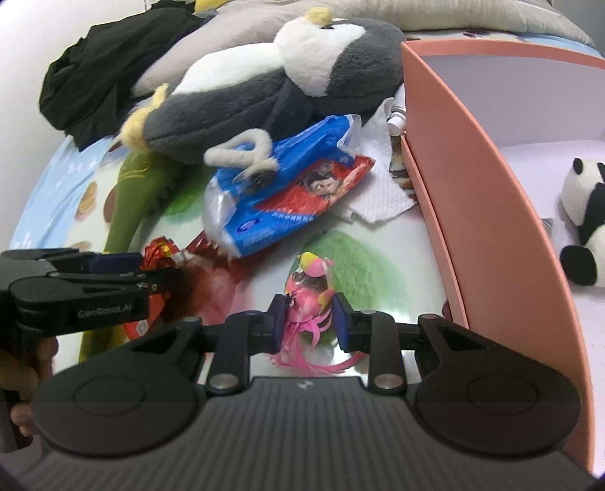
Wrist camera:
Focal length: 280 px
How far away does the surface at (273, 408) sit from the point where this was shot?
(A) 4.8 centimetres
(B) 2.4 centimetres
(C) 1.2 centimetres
(A) 4.8 centimetres
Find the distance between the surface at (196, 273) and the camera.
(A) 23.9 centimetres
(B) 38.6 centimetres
(A) 23.9 centimetres
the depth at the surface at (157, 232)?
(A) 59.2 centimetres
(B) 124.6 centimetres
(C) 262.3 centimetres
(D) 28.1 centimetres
(D) 28.1 centimetres
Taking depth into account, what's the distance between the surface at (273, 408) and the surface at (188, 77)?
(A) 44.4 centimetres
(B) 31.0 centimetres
(B) 31.0 centimetres
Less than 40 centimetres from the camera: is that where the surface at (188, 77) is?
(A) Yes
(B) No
(A) Yes
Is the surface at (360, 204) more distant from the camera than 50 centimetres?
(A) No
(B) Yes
(A) No
